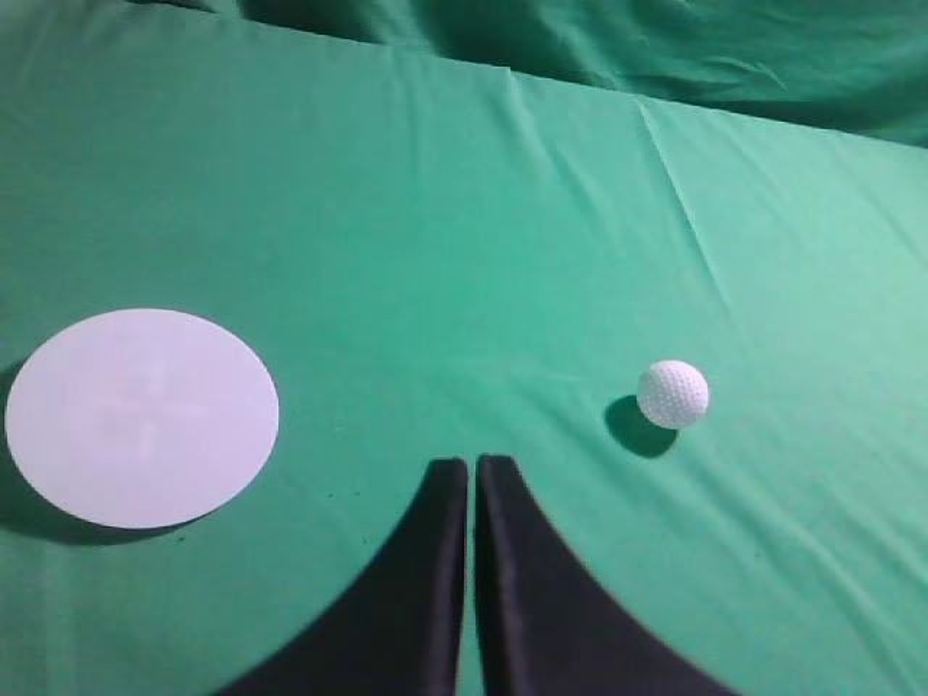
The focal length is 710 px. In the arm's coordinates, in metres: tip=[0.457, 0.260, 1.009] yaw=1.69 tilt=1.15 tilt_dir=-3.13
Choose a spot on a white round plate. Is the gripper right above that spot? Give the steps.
White round plate: at (142, 412)
Going straight down, the gripper lands: below the picture
Offset right in the picture ≈ -0.112 m
Offset up in the picture ≈ 0.145 m
Picture right, in the arm's axes = (cos(yaw), sin(yaw)) = (cos(1.69), sin(1.69)) = (-0.119, 0.993)
Picture up, in the arm's axes = (-sin(yaw), cos(yaw)) = (-0.993, -0.119)
Move = offset right × picture right + offset up × picture up = -0.112 × (-0.119, 0.993) + 0.145 × (-0.993, -0.119) = (-0.131, -0.128) m
Target = tip + move = (0.457, 0.260) + (-0.131, -0.128) = (0.326, 0.132) m
Distance to move = √((-0.131)² + (-0.128)²) = 0.183 m
Lined up (within 0.02 m)? 0.183 ≥ 0.02, so no
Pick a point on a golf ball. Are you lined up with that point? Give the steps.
Golf ball: at (672, 387)
Going straight down, the gripper lands: below the picture
Offset right in the picture ≈ 0.159 m
Offset up in the picture ≈ 0.193 m
Picture right, in the arm's axes = (cos(yaw), sin(yaw)) = (cos(1.69), sin(1.69)) = (-0.119, 0.993)
Picture up, in the arm's axes = (-sin(yaw), cos(yaw)) = (-0.993, -0.119)
Move = offset right × picture right + offset up × picture up = 0.159 × (-0.119, 0.993) + 0.193 × (-0.993, -0.119) = (-0.211, 0.135) m
Target = tip + move = (0.457, 0.260) + (-0.211, 0.135) = (0.246, 0.395) m
Distance to move = √((-0.211)² + 0.135²) = 0.250 m
Lined up (within 0.02 m)? 0.250 ≥ 0.02, so no
